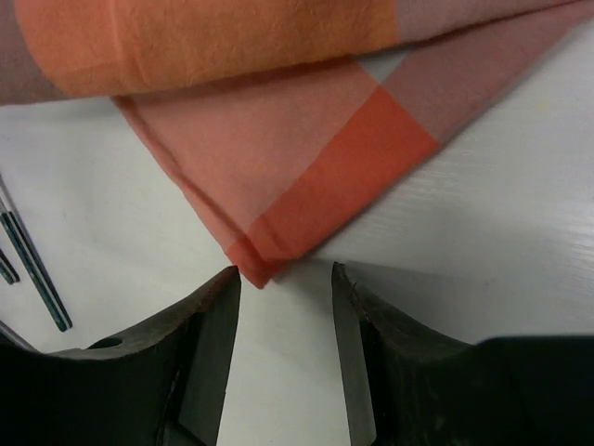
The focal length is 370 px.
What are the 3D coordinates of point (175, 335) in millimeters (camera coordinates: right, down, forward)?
(-27, 24, 79)

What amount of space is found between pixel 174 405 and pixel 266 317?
10.7 centimetres

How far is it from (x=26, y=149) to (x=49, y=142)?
0.040 meters

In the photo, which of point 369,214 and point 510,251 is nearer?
point 510,251

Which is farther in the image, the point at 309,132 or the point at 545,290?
the point at 309,132

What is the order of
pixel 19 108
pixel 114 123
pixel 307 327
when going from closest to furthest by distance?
pixel 307 327 → pixel 114 123 → pixel 19 108

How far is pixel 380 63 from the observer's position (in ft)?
0.370

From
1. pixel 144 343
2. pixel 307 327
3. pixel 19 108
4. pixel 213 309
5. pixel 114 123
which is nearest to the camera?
pixel 144 343

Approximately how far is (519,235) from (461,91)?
4.5 centimetres

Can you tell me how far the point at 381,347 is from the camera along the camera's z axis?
0.231ft

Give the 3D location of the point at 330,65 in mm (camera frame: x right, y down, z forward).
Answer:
(11, -53, 121)

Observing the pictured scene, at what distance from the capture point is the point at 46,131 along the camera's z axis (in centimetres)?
24.2

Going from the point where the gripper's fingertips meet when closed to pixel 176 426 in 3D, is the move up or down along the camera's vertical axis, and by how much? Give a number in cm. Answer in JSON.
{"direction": "down", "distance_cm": 2.2}

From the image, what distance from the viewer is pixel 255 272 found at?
16.7cm

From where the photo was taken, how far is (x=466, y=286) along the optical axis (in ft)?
0.393

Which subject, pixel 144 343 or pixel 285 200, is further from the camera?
pixel 285 200

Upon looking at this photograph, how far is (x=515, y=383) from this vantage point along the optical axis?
0.031 meters

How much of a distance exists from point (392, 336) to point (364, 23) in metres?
0.082

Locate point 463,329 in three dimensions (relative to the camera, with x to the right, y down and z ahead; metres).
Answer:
(0.057, 0.036, 0.125)

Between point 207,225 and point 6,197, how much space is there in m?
0.258

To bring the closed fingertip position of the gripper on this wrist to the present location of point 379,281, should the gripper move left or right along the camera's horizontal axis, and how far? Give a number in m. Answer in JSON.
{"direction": "right", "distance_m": 0.035}

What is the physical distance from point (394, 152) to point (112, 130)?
16.0 cm

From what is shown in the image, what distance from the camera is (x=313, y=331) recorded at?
6.50 inches

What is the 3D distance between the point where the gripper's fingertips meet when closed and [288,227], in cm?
1.9

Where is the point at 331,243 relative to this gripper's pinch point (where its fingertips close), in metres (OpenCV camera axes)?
(0.018, -0.012, -0.005)

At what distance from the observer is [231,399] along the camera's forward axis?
8.68 inches

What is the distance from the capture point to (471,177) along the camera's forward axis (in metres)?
0.109
